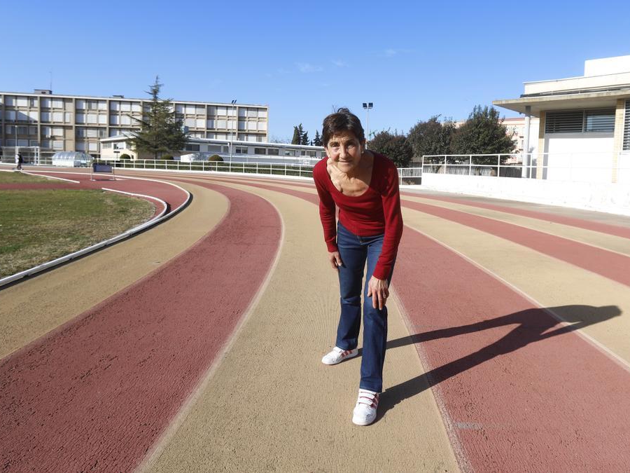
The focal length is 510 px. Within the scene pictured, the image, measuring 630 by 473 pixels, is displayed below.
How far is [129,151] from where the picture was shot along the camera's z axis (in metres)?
77.3

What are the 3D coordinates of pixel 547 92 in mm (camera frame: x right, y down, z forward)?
(12262, -7582, 26646)

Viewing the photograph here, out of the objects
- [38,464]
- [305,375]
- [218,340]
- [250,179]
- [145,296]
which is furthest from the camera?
[250,179]

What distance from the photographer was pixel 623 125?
868 inches

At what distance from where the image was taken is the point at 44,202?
16088 mm

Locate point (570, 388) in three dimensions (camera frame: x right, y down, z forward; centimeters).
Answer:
(178, 106, 352)

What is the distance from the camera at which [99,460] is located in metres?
2.60

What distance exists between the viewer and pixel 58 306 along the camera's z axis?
17.4ft

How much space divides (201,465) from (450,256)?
259 inches

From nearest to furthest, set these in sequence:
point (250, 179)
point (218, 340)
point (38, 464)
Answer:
point (38, 464)
point (218, 340)
point (250, 179)

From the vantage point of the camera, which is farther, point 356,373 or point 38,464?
point 356,373

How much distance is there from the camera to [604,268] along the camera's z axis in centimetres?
760

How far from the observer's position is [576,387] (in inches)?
139

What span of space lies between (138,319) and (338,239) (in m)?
2.40

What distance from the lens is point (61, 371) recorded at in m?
3.70

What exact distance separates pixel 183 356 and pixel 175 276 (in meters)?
2.84

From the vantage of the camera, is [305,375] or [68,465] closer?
[68,465]

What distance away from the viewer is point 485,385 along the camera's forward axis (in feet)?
11.6

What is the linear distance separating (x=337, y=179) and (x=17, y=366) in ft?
8.97

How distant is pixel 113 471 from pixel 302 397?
1.25m

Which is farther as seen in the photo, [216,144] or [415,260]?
[216,144]

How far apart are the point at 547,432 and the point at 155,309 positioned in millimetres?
3805

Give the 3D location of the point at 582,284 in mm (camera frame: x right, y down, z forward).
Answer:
(3497, 632, 6598)
